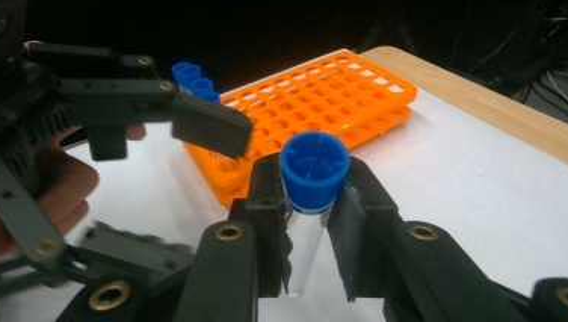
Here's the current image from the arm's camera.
By my estimate, the blue cap seen at (x=314, y=165) is 87 mm from the camera.
By my estimate, the point at (x=100, y=56) is 157 mm from the camera.
By my estimate, the point at (x=221, y=253) is 63 mm from the camera.
By my estimate, the point at (x=314, y=49) is 1367 mm from the camera.
By my estimate, the point at (x=524, y=179) is 316 mm from the camera.
By my estimate, the point at (x=432, y=83) is 485 mm from the camera.
From the camera's viewpoint, the closer of the point at (x=473, y=115) and the point at (x=414, y=49) is the point at (x=473, y=115).
